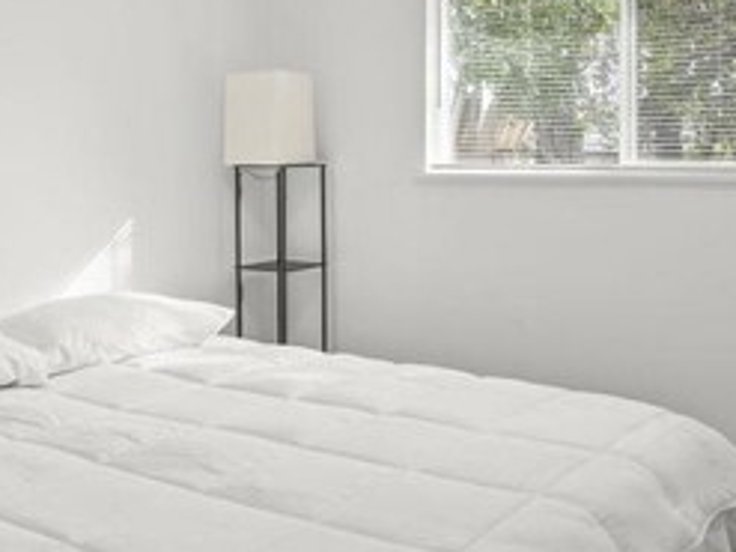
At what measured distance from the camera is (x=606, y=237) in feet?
10.6

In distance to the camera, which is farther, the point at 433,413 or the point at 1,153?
the point at 1,153

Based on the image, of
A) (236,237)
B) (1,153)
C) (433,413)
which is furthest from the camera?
(236,237)

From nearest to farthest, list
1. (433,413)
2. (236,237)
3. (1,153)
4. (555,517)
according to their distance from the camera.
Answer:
(555,517) < (433,413) < (1,153) < (236,237)

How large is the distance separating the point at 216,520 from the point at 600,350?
1880 millimetres

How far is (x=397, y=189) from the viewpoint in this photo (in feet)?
12.4

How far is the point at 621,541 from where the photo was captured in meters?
1.79

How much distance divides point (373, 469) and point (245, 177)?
2318mm

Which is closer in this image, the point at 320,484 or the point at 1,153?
the point at 320,484

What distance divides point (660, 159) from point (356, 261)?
1.35m

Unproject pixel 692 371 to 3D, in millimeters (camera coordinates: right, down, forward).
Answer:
(1086, 308, 3110)

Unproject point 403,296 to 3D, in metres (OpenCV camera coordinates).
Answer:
(0.15, 0.07, 3.79)

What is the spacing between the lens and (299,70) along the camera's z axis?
13.2ft

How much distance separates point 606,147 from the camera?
330 centimetres

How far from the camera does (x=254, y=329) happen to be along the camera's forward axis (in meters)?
4.14

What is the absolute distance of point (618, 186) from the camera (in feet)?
10.5

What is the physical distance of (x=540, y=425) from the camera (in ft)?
7.29

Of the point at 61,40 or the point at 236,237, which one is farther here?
the point at 236,237

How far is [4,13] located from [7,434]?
154cm

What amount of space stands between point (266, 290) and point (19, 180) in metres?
1.25

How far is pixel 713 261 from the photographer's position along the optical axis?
9.90 ft

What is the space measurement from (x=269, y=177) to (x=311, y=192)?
20cm

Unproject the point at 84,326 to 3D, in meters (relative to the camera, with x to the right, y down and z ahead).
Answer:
(-0.87, 0.14, 3.00)
